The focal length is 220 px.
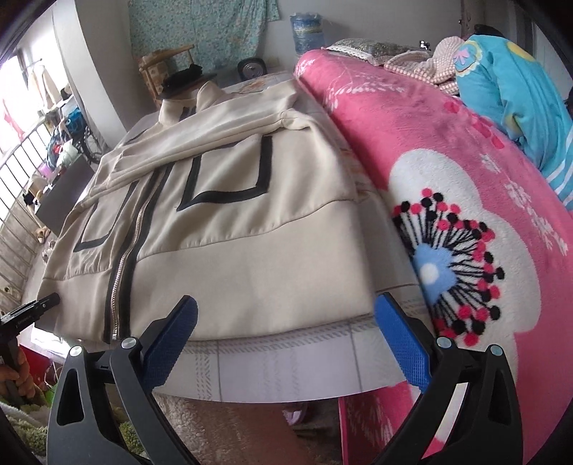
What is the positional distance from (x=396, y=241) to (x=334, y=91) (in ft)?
1.131

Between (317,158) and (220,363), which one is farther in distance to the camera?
(317,158)

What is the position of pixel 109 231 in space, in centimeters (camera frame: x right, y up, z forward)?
(-25.0, 0.7, 24.3)

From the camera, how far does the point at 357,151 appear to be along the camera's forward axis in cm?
25.4

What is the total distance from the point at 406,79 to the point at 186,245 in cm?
59.1

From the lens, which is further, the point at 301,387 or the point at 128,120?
the point at 128,120

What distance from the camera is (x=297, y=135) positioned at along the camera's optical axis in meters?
0.273

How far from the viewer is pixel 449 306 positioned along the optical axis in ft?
0.374

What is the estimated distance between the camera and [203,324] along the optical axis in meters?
0.153

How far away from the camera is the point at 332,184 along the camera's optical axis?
0.563 ft

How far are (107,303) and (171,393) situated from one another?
118mm

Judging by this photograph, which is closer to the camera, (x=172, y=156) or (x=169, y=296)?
(x=169, y=296)

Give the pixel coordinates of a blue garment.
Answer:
(508,89)

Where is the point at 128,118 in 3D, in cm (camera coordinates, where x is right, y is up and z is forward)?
(-129.0, 99.0, 129.6)

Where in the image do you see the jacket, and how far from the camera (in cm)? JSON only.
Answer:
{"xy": [251, 250], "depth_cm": 18.2}

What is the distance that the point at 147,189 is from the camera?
0.939 feet

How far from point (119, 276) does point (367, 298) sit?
23.3 cm

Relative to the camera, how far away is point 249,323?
147 mm

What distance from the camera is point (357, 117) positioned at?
27.8 centimetres

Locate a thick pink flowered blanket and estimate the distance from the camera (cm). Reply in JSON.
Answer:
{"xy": [447, 178], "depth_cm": 16.0}
